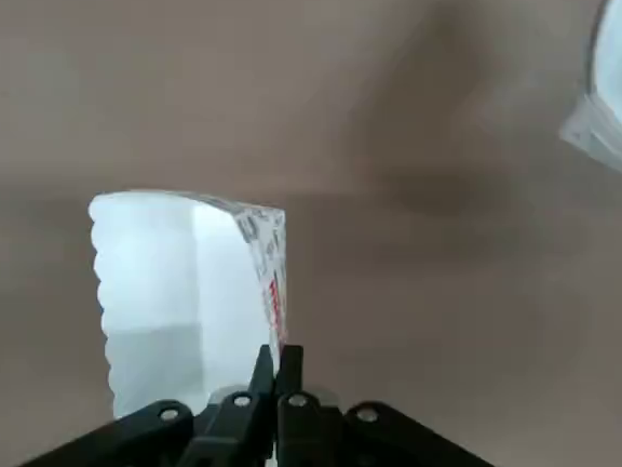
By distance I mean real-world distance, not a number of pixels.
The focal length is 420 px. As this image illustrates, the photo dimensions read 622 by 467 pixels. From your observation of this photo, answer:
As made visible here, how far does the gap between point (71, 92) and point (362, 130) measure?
18.3 cm

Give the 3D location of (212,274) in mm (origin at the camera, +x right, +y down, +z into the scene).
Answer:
(-41, 17, 171)

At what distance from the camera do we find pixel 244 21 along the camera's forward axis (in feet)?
0.845

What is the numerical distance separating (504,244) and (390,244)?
0.324 feet

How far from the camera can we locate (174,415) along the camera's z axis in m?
0.103

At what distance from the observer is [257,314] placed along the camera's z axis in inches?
6.70

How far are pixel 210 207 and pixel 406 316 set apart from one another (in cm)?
21.5

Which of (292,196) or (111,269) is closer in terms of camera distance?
(111,269)

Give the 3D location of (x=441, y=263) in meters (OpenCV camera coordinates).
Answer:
(0.101, 0.023, 0.326)

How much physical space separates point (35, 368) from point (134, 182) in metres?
0.138

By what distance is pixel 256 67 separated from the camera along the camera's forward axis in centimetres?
26.5

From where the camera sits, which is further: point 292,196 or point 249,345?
point 292,196

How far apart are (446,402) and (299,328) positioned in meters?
0.149

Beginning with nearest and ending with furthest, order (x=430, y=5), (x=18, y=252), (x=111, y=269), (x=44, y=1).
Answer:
(x=111, y=269) < (x=44, y=1) < (x=18, y=252) < (x=430, y=5)

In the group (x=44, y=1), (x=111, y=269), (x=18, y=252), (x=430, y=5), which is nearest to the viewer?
(x=111, y=269)

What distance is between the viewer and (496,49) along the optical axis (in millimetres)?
299

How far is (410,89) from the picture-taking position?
11.42 inches

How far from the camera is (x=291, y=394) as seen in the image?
0.374 feet

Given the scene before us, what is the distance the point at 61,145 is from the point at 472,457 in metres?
0.264

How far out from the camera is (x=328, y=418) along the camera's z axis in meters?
0.103

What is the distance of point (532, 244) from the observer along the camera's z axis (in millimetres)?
342

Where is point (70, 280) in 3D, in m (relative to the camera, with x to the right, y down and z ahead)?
(-0.153, 0.030, 0.263)

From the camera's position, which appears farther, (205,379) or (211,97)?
(211,97)
